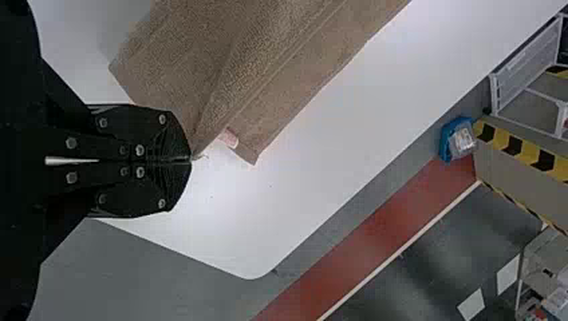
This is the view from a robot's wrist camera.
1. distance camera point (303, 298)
around 242 centimeters
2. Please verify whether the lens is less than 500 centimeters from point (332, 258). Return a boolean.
true
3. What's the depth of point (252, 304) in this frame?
around 210 centimeters
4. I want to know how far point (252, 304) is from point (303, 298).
around 51 centimeters
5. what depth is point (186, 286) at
around 167 centimeters
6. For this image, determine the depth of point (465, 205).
around 294 centimeters
